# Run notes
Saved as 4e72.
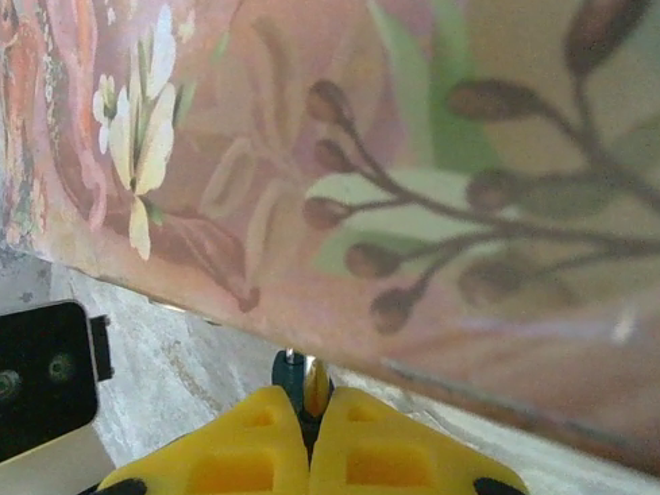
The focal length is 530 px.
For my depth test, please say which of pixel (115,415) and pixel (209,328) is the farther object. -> That would be pixel (115,415).
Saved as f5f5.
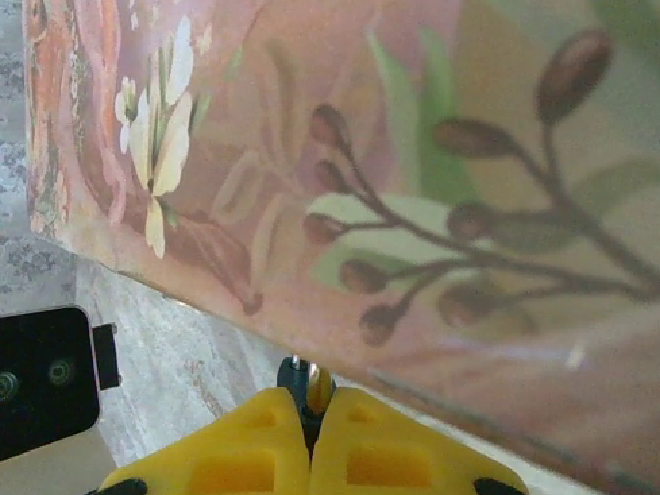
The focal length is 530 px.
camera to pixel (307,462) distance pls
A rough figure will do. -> I'd estimate 7 cm.
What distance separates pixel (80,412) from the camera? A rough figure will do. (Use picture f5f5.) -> Roughly 17 cm from the viewpoint.
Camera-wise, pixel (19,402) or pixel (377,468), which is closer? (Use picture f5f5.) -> Pixel (377,468) sits closer.
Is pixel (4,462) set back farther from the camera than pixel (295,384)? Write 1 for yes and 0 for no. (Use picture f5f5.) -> 1
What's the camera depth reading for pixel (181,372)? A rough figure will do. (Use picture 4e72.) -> Somewhere near 28 cm.
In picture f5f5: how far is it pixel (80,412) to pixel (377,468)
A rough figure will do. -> I get 13 cm.
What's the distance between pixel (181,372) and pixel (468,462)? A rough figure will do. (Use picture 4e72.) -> Roughly 23 cm in a straight line.
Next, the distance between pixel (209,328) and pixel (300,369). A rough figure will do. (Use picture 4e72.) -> Roughly 17 cm in a straight line.
